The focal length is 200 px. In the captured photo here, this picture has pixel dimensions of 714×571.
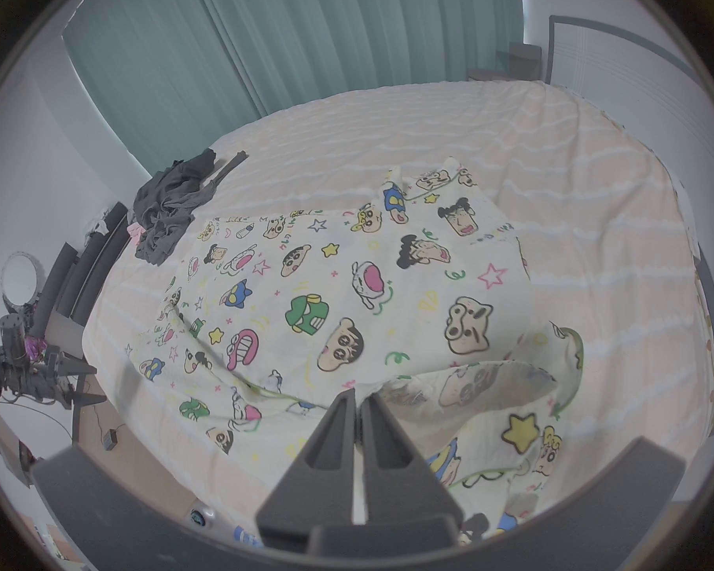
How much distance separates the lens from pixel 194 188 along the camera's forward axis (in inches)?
20.77

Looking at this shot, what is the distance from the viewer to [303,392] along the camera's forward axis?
0.17 metres

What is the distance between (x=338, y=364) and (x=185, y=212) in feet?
1.94

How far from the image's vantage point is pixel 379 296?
8.25 inches

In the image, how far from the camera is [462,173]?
249mm

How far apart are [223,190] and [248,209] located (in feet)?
0.72

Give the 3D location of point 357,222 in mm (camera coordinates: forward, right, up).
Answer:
(271, 0, 86)

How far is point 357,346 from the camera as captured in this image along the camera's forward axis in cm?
18.8

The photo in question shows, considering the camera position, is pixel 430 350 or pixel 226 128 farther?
pixel 226 128

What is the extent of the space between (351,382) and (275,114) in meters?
1.35

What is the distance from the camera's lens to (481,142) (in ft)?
1.05

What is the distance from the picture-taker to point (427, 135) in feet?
1.23

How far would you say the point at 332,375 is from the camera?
177mm

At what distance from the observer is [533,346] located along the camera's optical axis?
0.14m

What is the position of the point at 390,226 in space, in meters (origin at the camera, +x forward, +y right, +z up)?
(0.245, 0.042, 0.073)

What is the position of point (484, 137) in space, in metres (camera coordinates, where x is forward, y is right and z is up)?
(0.326, 0.268, 0.307)

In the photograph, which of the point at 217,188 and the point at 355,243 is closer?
the point at 355,243

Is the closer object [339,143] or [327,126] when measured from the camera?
[339,143]

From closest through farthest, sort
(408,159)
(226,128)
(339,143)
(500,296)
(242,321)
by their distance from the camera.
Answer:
(500,296), (242,321), (408,159), (339,143), (226,128)

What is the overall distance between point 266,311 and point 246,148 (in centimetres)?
75.5

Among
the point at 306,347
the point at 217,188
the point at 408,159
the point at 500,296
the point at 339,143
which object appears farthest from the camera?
the point at 217,188

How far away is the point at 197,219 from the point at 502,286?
0.64m

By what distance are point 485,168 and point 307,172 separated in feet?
1.12
